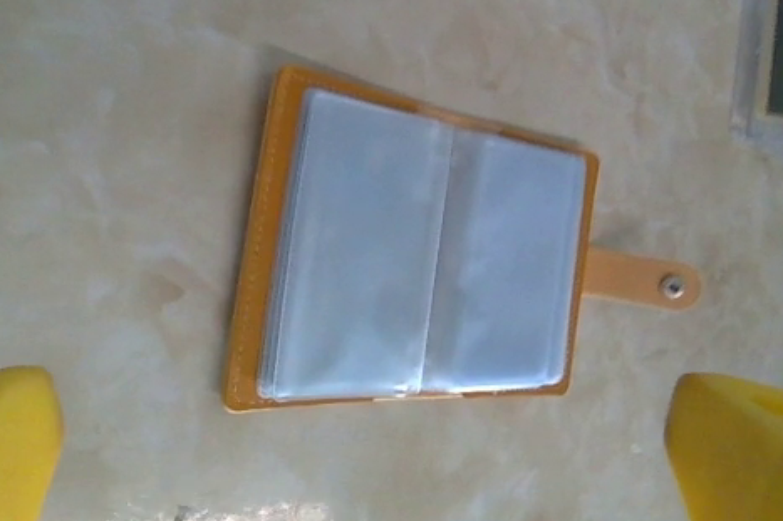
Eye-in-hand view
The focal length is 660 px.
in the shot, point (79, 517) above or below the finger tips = Below
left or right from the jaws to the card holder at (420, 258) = Right
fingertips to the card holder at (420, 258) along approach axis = 4.8 inches
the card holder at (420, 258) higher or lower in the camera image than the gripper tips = Higher
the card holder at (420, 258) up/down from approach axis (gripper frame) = Down: 2.3 inches
